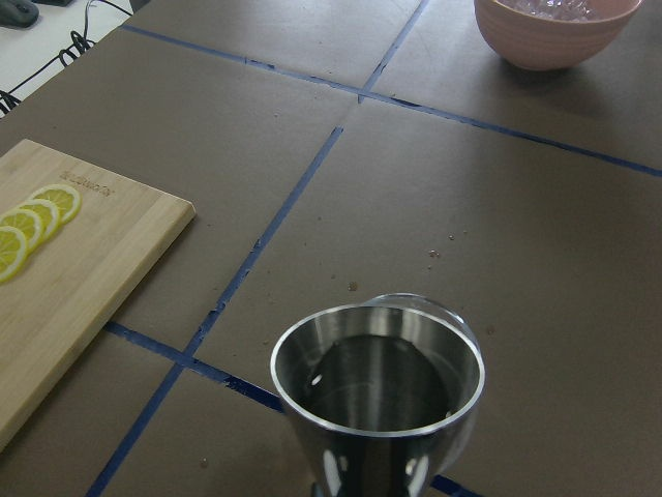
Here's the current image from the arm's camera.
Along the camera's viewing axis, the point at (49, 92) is 631 mm out.
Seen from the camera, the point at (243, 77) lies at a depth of 635 mm.
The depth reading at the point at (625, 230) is 474 mm.
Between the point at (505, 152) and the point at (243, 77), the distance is 346 mm.
